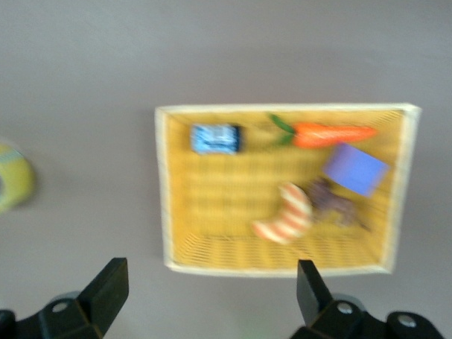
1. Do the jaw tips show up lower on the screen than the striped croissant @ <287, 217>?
Yes.
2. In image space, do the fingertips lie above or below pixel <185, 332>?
The fingertips appear above pixel <185, 332> in the frame.
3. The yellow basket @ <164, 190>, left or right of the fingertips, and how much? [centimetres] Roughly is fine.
About 10 cm left.
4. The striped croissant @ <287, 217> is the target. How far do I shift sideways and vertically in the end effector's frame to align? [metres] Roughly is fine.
The gripper should go 0.11 m right and 0.08 m down.
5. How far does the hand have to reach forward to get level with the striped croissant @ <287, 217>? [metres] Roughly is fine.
0.33 m.
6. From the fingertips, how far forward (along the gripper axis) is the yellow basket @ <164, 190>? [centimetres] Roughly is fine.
It's 30 cm.
